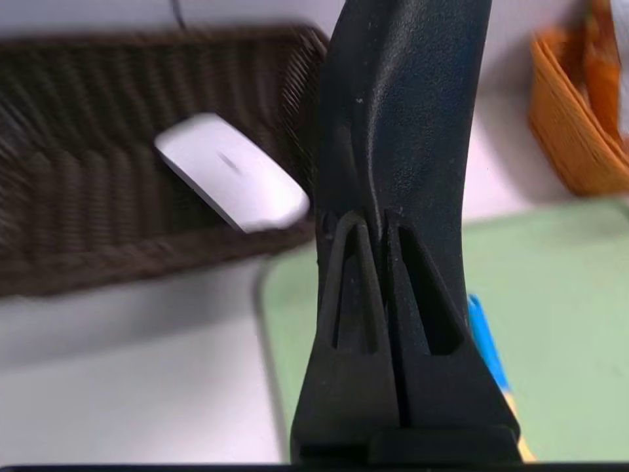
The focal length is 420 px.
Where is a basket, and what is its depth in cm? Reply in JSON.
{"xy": [53, 164], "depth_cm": 36.1}
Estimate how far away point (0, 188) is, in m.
0.32
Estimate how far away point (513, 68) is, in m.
0.46
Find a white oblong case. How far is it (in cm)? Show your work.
Pixel: (229, 173)
Endpoints: (206, 202), (258, 146)
Size in the image = sqrt((258 - 206)^2 + (202 - 146)^2) = 76 px
Physical size: about 6.4 cm
Distance = focal length * physical size / size in the image = 420 * 6.4 / 76 = 35.4 cm
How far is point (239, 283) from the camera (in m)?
0.34
